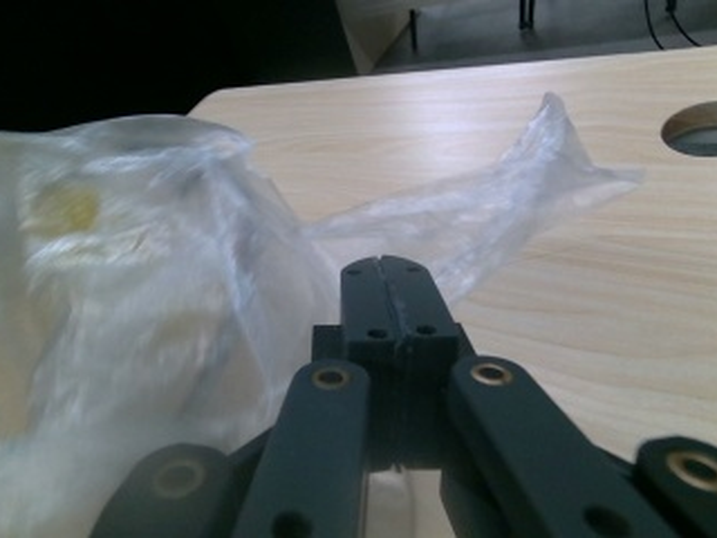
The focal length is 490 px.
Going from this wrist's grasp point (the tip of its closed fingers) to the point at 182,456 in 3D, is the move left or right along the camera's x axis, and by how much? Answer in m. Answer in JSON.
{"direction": "left", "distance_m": 0.025}

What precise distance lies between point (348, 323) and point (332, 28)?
1.415m

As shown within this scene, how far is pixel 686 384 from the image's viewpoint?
0.203 metres

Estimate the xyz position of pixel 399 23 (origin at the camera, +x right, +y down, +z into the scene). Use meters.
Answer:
(0.166, -0.992, 1.967)

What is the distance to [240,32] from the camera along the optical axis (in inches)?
47.71

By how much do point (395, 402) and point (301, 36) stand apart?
138.1 centimetres

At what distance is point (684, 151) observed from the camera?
0.941 ft

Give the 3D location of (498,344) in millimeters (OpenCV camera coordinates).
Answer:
(70, 37, 246)

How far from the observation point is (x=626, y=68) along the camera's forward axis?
34.6cm

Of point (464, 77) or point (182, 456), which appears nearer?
point (182, 456)

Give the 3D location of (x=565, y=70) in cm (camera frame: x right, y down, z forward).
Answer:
(15.5, -14.9, 37.0)

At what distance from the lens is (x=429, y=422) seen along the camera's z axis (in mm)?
85

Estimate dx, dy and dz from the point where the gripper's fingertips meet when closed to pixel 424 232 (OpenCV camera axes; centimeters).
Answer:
(2.3, -2.2, 9.1)

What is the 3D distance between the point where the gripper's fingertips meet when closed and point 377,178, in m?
0.270

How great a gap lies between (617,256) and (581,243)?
0.77 inches

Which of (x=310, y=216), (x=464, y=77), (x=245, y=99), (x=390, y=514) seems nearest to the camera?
(x=390, y=514)

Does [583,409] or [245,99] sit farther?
[245,99]

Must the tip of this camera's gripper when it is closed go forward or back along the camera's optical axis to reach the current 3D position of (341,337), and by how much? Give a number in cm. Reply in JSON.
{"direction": "back", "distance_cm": 2.4}

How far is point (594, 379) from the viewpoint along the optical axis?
218 millimetres

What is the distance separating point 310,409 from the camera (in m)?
0.064

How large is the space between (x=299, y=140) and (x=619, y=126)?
0.266 m

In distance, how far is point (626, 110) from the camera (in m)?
0.319

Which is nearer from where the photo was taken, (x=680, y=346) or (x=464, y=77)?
(x=680, y=346)

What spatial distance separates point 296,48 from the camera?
4.268ft

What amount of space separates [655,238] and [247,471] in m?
0.255

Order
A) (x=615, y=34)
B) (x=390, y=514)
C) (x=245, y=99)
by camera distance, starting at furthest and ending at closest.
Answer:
(x=615, y=34), (x=245, y=99), (x=390, y=514)
